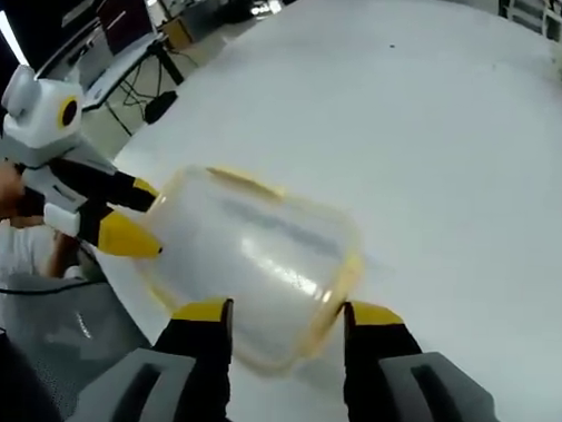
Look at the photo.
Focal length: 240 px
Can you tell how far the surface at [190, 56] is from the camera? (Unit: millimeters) 3028
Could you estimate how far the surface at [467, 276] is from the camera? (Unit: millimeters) 145
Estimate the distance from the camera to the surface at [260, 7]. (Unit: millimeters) 3337
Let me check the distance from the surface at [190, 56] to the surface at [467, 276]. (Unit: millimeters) 4184
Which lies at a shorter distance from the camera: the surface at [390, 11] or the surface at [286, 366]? surface at [286, 366]
